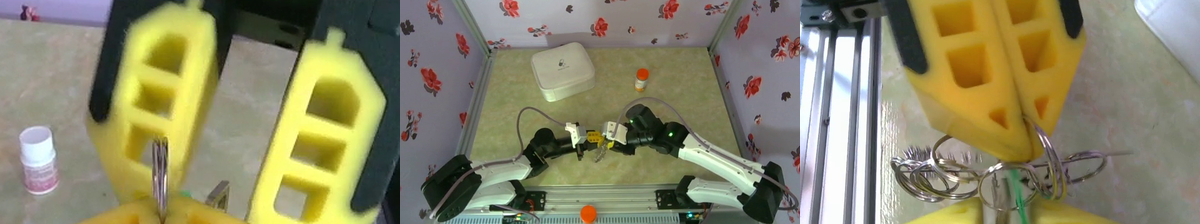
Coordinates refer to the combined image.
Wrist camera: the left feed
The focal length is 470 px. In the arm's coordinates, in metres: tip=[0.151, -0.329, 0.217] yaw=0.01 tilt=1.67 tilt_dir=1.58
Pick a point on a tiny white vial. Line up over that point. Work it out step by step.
Tiny white vial: pixel (38, 158)
Spot straight below the gripper: (162, 192)
Error right in the image ≈ -0.102 m
Error up in the image ≈ 0.227 m
Image right, in the arm's axes = (cos(yaw), sin(yaw)) = (cos(0.01), sin(0.01)) = (1.000, 0.010)
Image up, in the arm's axes = (-sin(yaw), cos(yaw)) = (-0.010, 1.000)
Move = error right * image right + error up * image up = -0.102 * (1.000, 0.010) + 0.227 * (-0.010, 1.000) = (-0.104, 0.226) m
Target = tip + move = (0.151, -0.329) + (-0.104, 0.226) = (0.047, -0.103) m
Distance to move = sqrt((-0.104)^2 + 0.226^2) = 0.249 m
Lined up to begin with (within 0.02 m)? 0.249 >= 0.02, so no
